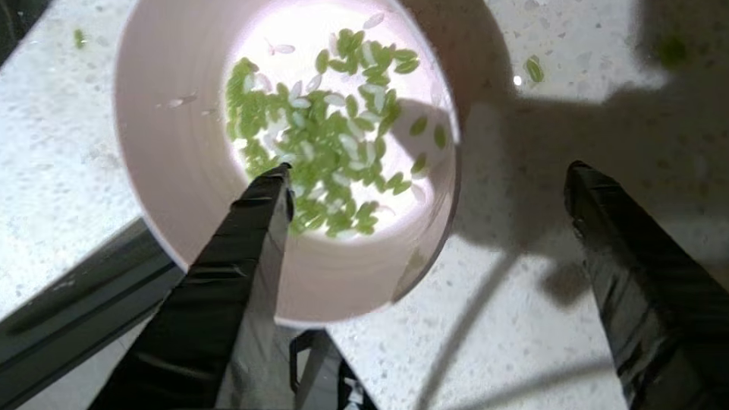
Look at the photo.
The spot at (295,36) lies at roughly 18.0 cm from the camera.
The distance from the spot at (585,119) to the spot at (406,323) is 10.5 cm.
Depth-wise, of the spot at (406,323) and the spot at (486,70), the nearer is the spot at (486,70).
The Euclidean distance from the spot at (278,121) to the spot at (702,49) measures 14.3 cm.
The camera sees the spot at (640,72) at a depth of 13.7 cm.
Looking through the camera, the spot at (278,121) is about 19.2 cm away.
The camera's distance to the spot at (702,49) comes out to 12.9 cm.
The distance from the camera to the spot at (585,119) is 14.8 cm.
